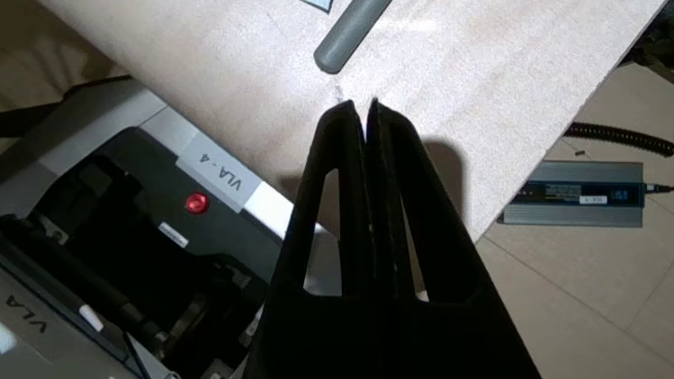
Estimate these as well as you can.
(1) How much deeper does point x=631, y=268 sit in the image than point x=403, y=53, in cm? Return JSON.
Solution: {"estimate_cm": 74.7}
(2) Identify whichever of point x=193, y=297 and point x=627, y=177 lies farther from the camera. Return JSON.
Solution: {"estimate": "point x=627, y=177"}
(3) How far into the scene is point x=219, y=238, counting from the camera, in cm? Return JSON.
Solution: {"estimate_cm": 73.6}
(4) depth of point x=222, y=202
Use cm. Return JSON.
Solution: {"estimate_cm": 72.8}
(5) Length of the straight line joining point x=403, y=53 and point x=222, y=202, in cm? Return JSON.
Solution: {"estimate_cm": 55.0}
